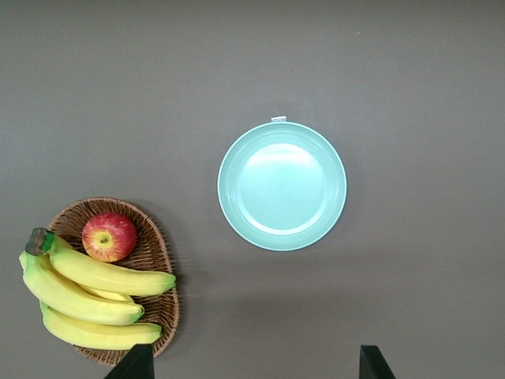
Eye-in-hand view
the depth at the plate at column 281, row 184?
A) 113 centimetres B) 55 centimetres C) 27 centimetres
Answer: B)
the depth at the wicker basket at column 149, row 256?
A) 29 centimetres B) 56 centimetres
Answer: B)
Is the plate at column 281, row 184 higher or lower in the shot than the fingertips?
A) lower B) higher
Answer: B)
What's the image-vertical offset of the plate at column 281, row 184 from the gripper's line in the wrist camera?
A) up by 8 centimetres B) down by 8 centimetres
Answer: A)
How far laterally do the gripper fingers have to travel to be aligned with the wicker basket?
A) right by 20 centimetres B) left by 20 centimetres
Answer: B)
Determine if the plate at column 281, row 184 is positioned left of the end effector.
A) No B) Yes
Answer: A)
